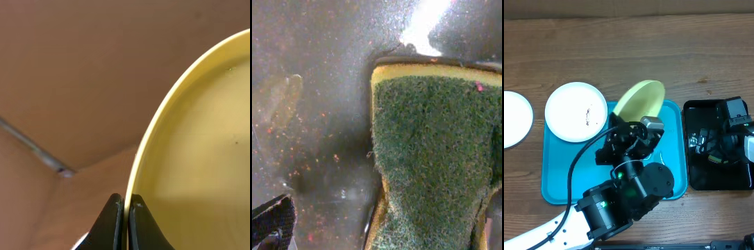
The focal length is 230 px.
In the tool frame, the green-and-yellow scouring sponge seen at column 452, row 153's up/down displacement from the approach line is 1.2 inches up.
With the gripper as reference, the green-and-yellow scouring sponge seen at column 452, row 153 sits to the right.
